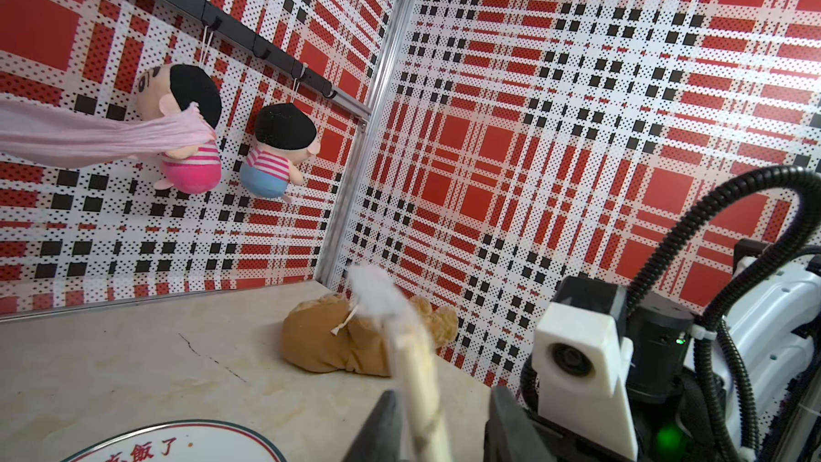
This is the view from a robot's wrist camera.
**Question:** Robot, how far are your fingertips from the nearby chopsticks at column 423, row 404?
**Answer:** Approx. 0.030 m

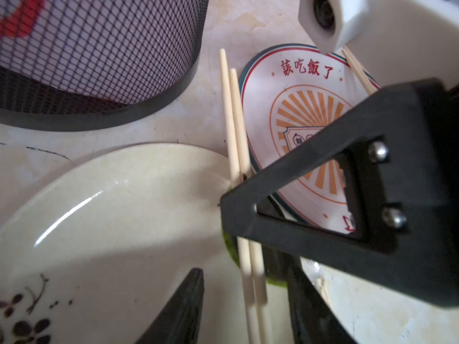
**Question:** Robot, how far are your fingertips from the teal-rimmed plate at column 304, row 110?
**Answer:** Approx. 0.159 m

